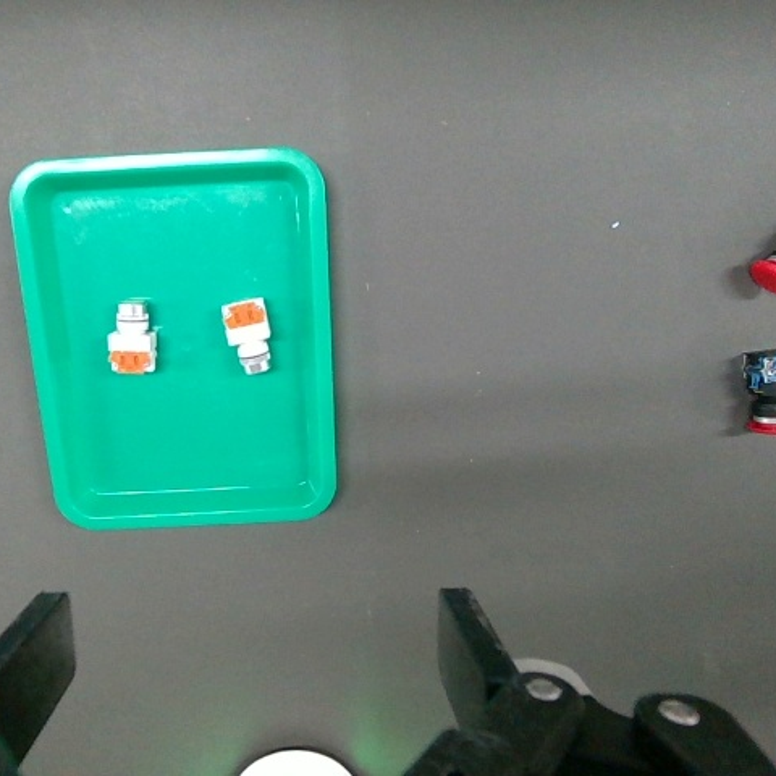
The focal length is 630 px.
Looking at this frame, should the TCP go left to align with the green tray seen at (178, 435)? Return a boolean.
True
How far ahead along the tool axis is the green tray seen at (178, 435) from the TCP? Answer in a sentence.
It's 17.1 in.
